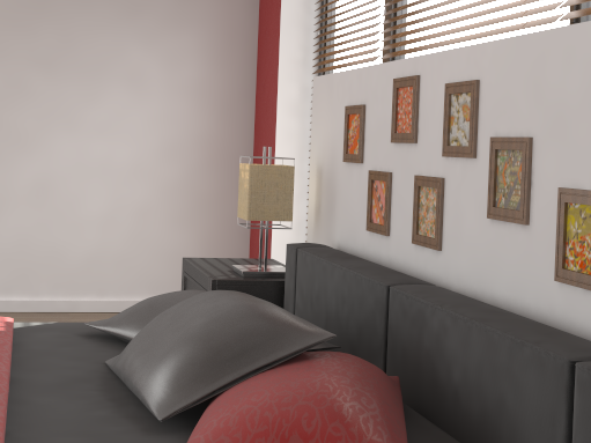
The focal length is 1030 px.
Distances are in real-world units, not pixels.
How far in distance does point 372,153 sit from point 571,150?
1.26m

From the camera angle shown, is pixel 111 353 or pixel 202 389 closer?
pixel 202 389

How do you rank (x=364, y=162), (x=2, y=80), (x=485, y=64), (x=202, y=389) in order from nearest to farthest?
(x=202, y=389) < (x=485, y=64) < (x=364, y=162) < (x=2, y=80)

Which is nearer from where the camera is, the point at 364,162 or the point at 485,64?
the point at 485,64

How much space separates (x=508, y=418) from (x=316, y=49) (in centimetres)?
335

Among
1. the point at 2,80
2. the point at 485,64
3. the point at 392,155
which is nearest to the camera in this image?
the point at 485,64

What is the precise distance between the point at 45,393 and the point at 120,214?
305 centimetres

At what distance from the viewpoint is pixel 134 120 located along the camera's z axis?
5.42 metres

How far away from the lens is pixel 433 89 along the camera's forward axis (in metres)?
2.91

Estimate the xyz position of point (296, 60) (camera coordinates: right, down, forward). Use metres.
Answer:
(0.01, -0.81, 5.11)

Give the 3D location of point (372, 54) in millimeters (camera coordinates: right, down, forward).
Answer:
(337, -725, 4437)

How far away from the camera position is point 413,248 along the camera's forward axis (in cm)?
304

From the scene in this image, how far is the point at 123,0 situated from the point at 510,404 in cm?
389

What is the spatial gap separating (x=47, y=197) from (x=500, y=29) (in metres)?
2.96

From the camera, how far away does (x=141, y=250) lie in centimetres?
549

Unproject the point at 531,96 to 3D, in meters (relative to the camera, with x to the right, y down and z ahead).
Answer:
(0.54, -0.29, 2.35)

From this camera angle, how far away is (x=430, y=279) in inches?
114

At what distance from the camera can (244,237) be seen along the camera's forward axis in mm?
5625

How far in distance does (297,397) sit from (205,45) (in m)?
3.77

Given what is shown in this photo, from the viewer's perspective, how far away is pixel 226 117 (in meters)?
5.54

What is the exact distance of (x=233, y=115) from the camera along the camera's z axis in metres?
5.55

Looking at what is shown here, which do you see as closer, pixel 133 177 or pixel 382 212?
pixel 382 212

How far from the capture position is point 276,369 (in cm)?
221
